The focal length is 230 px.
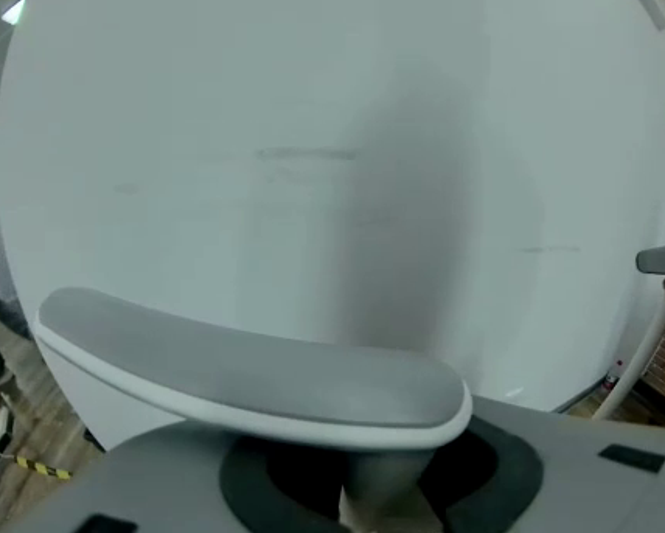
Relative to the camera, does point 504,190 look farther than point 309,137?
Yes

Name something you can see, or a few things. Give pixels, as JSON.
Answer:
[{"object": "dustpan handle", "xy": [263, 376]}]

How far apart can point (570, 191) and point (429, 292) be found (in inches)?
17.23

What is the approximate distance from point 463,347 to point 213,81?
2.184 feet

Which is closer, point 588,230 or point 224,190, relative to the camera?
point 224,190

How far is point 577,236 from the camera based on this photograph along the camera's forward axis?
1.334ft

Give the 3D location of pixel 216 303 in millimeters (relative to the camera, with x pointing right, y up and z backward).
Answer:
(-189, -59, -369)

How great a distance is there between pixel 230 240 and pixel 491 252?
0.462 meters

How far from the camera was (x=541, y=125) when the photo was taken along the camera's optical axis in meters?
0.312

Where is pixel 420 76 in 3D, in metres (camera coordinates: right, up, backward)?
(0.122, 0.291, -0.282)

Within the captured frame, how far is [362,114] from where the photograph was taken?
0.299 m

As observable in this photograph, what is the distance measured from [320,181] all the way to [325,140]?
5.7 cm

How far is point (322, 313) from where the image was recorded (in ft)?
1.290

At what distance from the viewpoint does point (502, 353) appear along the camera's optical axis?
490 millimetres

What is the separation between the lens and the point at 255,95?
10.94 inches

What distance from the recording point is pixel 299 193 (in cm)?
32.9

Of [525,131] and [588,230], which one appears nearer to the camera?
[525,131]

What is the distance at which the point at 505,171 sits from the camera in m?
0.341
